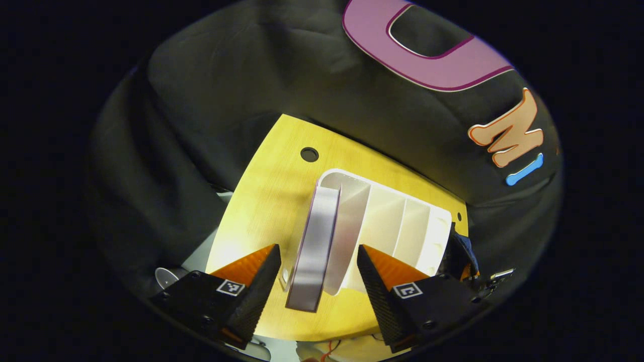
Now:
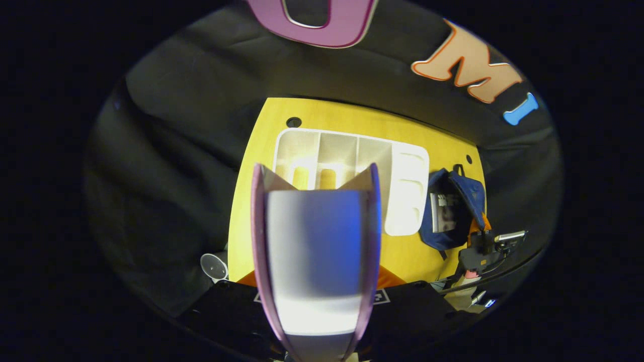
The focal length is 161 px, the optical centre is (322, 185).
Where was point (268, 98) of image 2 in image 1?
[283, 115]
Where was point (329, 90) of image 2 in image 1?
[362, 128]
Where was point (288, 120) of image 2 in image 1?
[303, 150]
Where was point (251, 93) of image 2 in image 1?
[271, 101]
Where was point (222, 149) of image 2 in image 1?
[207, 158]
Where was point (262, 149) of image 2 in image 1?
[267, 177]
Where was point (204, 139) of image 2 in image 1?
[193, 140]
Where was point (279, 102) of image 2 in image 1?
[295, 123]
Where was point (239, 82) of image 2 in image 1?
[268, 82]
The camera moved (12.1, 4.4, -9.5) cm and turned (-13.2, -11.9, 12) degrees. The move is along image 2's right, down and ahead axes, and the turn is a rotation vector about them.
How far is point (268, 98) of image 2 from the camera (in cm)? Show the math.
Match in image 1: (283, 115)
Lens distortion: too large to triangulate
Depth by eye ≈ 52.8 cm
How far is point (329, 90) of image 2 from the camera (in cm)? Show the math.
Match in image 1: (362, 128)
Lens distortion: too large to triangulate
Depth by eye ≈ 44.4 cm
